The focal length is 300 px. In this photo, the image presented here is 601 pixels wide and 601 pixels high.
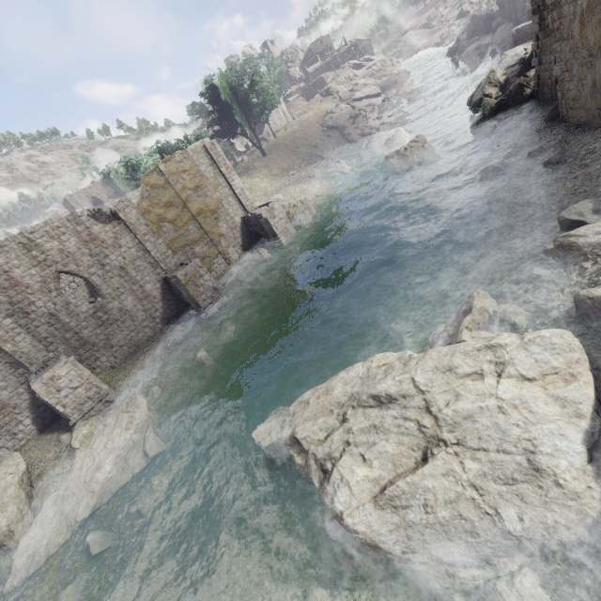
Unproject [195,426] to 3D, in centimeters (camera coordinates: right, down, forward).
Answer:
(-511, 616, 1466)

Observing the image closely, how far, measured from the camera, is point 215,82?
37625 mm

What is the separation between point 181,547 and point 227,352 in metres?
9.47

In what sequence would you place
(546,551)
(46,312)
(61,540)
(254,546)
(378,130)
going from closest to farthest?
(546,551) < (254,546) < (61,540) < (46,312) < (378,130)

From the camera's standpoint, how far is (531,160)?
15.1 m

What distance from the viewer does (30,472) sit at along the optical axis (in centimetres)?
1602

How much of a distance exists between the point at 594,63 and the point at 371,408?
16.6 metres

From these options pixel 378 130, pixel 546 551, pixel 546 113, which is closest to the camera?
pixel 546 551

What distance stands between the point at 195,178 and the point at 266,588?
85.1 feet

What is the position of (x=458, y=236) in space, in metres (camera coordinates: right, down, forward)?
(7.99, -3.25, 15.17)

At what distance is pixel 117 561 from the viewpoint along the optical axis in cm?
1110

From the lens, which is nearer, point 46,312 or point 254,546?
point 254,546

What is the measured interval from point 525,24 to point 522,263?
31.6 meters

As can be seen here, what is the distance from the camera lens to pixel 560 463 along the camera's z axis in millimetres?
5594

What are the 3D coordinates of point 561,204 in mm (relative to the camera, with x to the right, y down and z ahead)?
(9844, -3636, 11352)

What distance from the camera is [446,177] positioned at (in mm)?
20688

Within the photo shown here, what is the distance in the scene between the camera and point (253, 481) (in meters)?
11.1

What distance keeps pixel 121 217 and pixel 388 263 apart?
18353mm

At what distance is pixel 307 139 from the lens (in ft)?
163

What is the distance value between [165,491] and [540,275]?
640 inches

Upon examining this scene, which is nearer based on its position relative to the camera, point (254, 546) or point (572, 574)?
point (572, 574)

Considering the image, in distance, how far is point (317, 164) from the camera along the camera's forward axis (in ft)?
136
